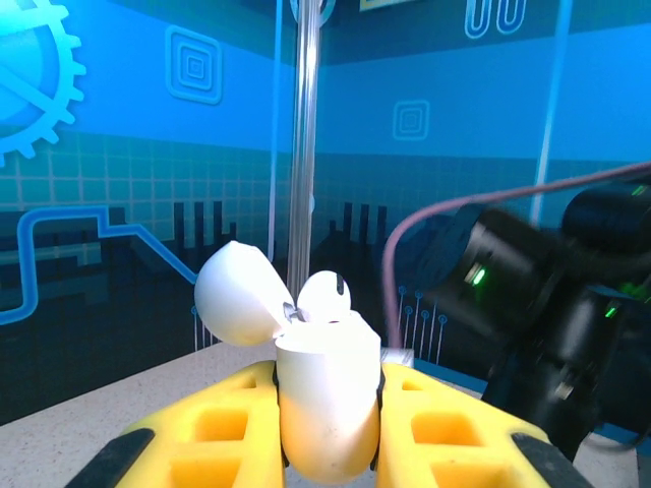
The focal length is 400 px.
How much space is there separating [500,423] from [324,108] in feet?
2.937

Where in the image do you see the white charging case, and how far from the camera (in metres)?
[326,391], 0.070 metres

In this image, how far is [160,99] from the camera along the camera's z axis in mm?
660

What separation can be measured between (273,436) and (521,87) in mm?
743

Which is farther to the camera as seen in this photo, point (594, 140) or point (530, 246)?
point (594, 140)

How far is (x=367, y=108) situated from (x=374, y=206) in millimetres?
207

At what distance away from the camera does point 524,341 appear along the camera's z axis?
239mm

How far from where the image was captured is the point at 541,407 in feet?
0.713

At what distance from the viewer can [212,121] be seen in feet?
2.447

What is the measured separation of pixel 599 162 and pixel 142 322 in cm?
78.9

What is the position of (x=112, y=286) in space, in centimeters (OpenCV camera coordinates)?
(-34.4, 6.9, 63.6)

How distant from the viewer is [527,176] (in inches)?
26.21

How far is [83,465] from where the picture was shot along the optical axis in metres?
0.473

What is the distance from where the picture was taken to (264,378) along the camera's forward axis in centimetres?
7.9

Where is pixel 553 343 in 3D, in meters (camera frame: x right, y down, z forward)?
(0.132, 0.058, 0.226)

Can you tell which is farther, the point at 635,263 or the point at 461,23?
the point at 461,23

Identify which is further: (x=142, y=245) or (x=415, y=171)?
(x=415, y=171)

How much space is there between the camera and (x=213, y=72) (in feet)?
2.399
